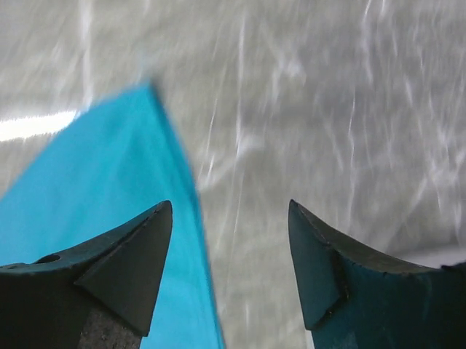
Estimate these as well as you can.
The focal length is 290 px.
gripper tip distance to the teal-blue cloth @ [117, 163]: 5 in
